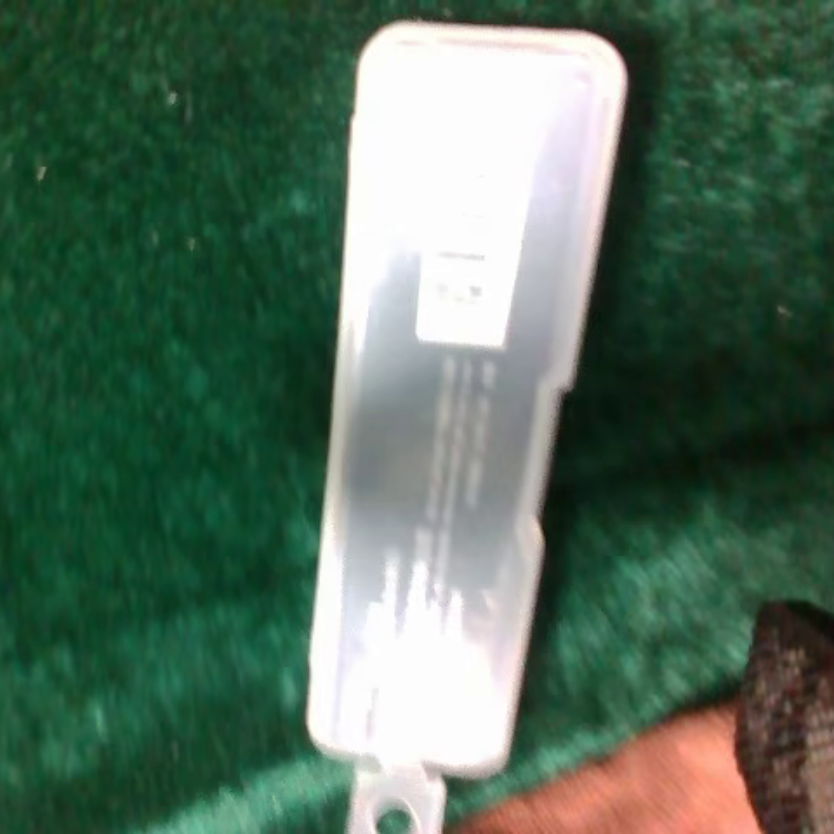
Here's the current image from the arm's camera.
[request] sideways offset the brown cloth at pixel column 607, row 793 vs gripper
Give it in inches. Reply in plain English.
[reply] With respect to the gripper tips, the lateral displacement of the brown cloth is 2.1 in right.
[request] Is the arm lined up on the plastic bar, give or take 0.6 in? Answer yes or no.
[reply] No
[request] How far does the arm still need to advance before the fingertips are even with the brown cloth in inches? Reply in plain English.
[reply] Along the tool axis, the brown cloth sits beyond the tool tip by 2.1 in.
